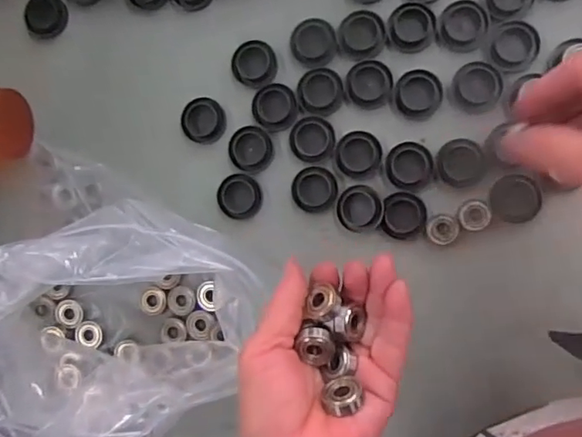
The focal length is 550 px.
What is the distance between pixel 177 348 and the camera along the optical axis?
1.312 feet

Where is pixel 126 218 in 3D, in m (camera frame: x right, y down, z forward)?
(-0.093, 0.000, 0.312)

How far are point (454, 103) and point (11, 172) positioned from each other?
1.046ft

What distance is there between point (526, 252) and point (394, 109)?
0.130 meters

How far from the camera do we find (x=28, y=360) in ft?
1.126

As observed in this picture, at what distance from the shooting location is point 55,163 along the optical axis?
0.412 meters

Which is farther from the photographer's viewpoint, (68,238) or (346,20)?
(346,20)

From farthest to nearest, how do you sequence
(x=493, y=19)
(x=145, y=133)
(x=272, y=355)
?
(x=145, y=133), (x=493, y=19), (x=272, y=355)

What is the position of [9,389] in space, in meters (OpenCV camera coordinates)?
(-0.166, 0.101, 0.325)

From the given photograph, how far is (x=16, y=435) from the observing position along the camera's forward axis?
32.9cm

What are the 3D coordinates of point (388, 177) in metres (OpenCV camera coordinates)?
(0.066, -0.028, 0.375)

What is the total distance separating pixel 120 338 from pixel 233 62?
8.74 inches

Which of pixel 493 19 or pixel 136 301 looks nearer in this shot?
pixel 493 19

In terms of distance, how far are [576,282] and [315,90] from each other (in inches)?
8.49

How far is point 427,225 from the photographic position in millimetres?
370

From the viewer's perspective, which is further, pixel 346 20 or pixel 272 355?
pixel 346 20

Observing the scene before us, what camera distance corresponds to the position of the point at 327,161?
38.3 cm

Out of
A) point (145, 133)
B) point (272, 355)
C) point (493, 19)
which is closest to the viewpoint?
point (272, 355)

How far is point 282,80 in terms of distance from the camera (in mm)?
391

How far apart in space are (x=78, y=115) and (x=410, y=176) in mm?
245

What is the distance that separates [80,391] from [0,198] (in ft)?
0.516

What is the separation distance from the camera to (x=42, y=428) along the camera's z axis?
33.6 cm

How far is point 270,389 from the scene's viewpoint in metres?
0.270
